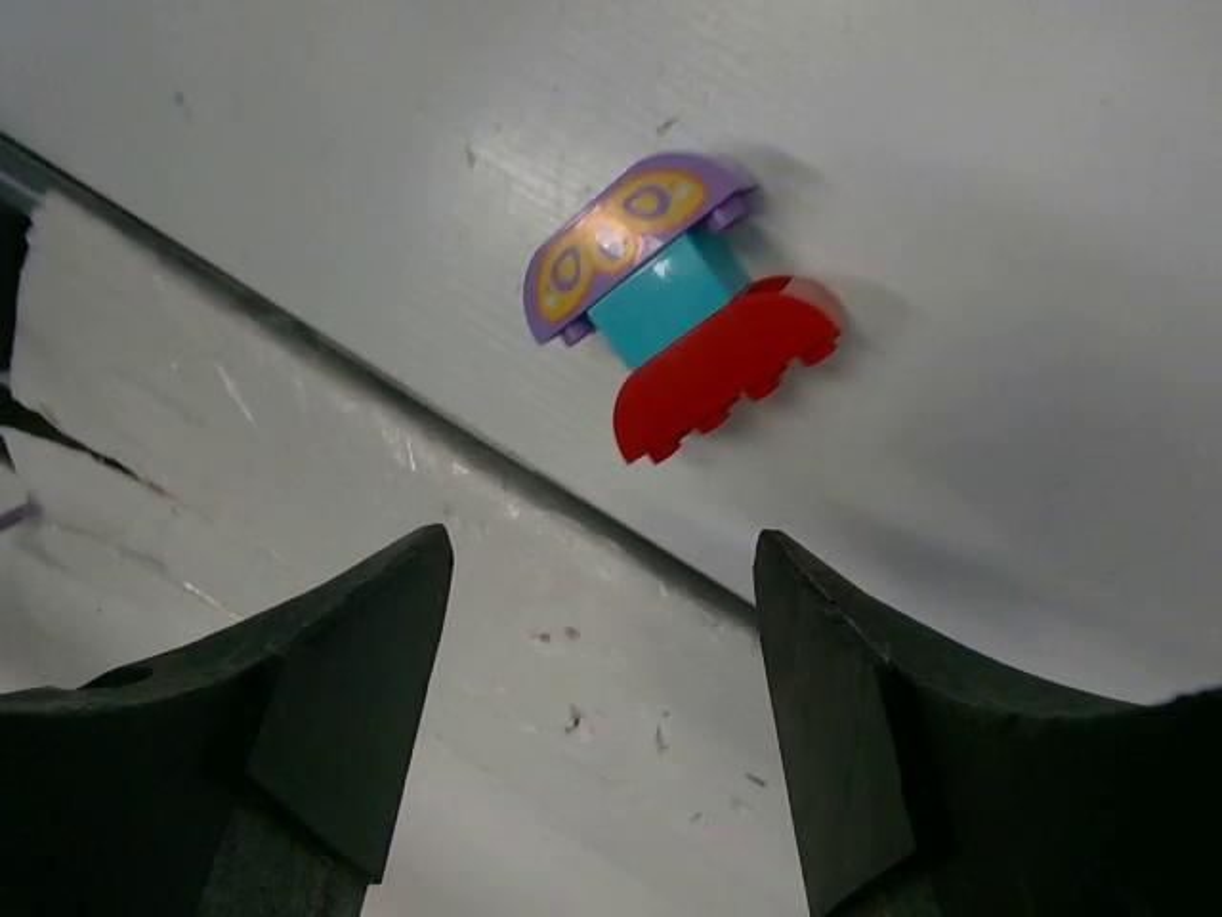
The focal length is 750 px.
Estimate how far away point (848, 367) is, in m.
0.201
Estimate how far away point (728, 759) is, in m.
0.255
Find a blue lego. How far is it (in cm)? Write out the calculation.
Pixel: (694, 276)
Edges: (608, 341), (730, 249)
Span in the image = √((730 − 608)² + (341 − 249)²) = 153 px
Actual span ≈ 3.8 cm
Depth = focal length × actual span / span in the image = 750 × 3.8 / 153 = 18.6 cm
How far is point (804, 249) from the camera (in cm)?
19.5
